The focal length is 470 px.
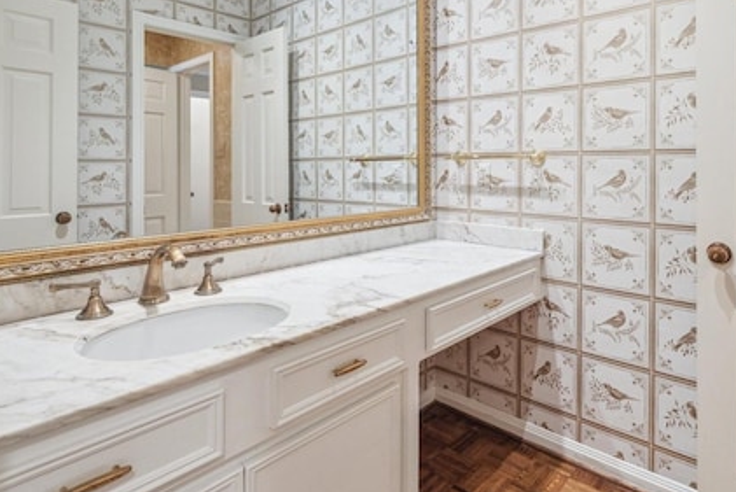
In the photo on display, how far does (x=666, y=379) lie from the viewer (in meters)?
1.45

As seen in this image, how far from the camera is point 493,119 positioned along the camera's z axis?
6.05ft

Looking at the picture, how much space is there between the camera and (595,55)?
150 cm

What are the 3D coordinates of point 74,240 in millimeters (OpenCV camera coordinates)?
(-692, -19, 1252)

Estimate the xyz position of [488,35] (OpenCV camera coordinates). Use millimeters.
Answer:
(501, -865, 1819)

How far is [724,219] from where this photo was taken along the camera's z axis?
1191mm

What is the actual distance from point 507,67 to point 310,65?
0.77 meters

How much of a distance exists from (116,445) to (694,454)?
5.24 ft

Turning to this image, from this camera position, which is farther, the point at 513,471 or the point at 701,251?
the point at 513,471

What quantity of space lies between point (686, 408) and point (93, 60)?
197 centimetres

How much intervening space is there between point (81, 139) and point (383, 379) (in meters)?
0.95

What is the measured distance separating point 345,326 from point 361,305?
4.0 inches

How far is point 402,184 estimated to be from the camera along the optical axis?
201 centimetres

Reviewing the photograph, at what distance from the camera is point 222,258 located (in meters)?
1.44

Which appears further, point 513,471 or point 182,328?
point 513,471

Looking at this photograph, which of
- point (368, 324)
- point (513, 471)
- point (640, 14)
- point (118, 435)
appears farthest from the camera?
point (513, 471)

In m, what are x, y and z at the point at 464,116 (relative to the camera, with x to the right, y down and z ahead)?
(0.42, -0.56, 1.95)

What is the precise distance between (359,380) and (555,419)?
3.47 feet

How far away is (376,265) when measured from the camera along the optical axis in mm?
1638

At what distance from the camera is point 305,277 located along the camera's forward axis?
1.51 meters

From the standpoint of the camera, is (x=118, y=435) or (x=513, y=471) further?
(x=513, y=471)

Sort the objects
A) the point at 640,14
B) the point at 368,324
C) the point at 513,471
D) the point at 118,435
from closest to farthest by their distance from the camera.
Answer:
the point at 118,435
the point at 368,324
the point at 640,14
the point at 513,471

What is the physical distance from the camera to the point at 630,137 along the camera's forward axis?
144 centimetres
